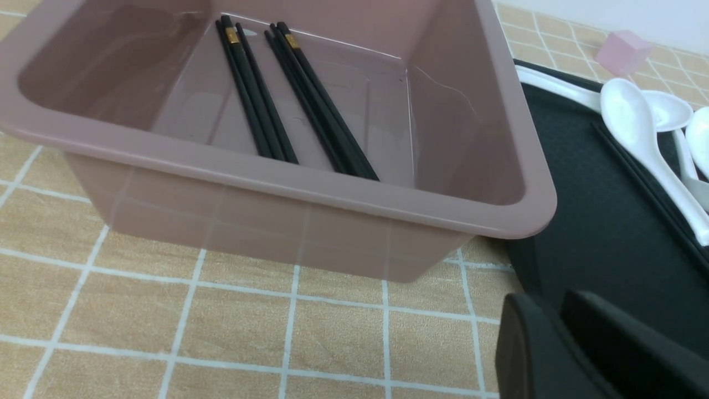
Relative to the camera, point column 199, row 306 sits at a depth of 22.2 centimetres.
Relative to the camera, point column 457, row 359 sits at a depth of 23.8 centimetres.
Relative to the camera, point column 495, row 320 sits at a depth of 26.1 centimetres.
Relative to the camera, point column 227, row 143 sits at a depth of 30.3 centimetres.
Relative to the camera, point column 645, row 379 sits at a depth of 8.5 centimetres.
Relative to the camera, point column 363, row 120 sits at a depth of 35.7 centimetres.
